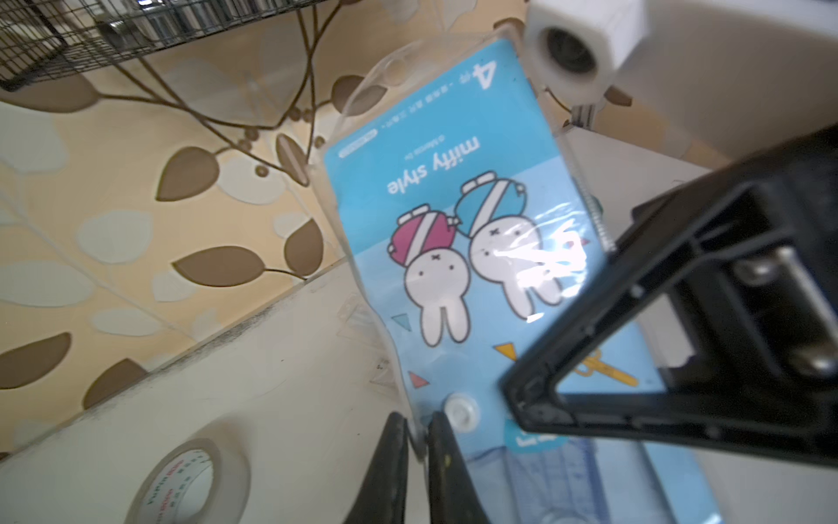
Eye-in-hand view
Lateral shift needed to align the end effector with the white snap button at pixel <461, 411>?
For the white snap button at pixel <461, 411>: 15mm to the right.

